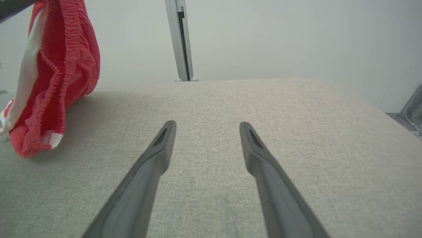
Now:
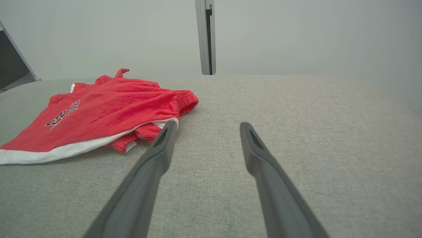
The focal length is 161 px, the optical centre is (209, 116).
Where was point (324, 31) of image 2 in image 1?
[298, 31]
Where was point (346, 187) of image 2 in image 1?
[315, 212]
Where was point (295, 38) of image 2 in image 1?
[270, 40]
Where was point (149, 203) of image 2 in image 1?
on the gripper
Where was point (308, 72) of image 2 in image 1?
[285, 73]
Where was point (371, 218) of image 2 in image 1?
out of view
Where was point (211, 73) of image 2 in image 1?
[188, 78]
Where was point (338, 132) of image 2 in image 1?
[309, 144]
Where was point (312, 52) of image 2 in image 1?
[288, 53]
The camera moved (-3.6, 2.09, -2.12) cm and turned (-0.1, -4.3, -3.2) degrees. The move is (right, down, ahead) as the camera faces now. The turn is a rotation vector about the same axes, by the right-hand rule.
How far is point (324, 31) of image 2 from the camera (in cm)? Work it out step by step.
Match in image 1: (298, 31)
Lens distortion: too large to triangulate
Depth by eye ~ 54.1 cm
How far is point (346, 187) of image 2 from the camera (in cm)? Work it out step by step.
Match in image 1: (315, 212)
Lens distortion: too large to triangulate
Depth by eye ~ 15.7 cm
